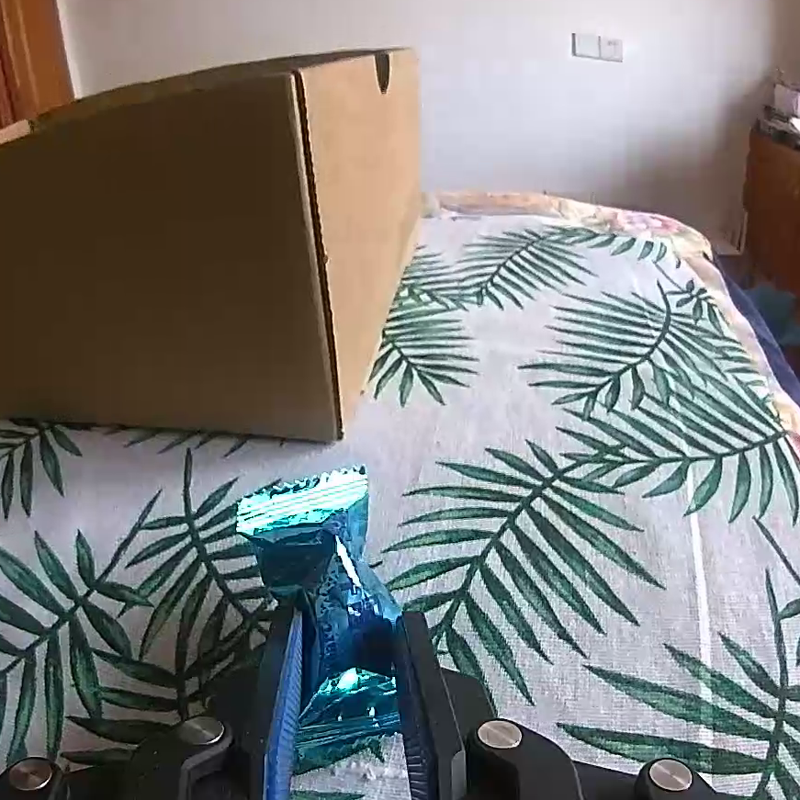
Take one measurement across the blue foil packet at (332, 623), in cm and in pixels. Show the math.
True span ≈ 6.2 cm
Edges: (296, 482), (362, 741)
Span in pixels = √((362 - 296)² + (741 - 482)²) = 267 px
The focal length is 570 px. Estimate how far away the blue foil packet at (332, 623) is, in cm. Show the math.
Depth = focal length × true span / span in pixels = 570 × 6.2 / 267 = 13.2 cm
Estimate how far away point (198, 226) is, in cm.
14.4
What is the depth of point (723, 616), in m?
0.130
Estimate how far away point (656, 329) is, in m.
0.241
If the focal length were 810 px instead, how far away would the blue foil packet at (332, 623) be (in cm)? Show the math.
Depth = focal length × true span / span in pixels = 810 × 6.2 / 267 = 18.8 cm
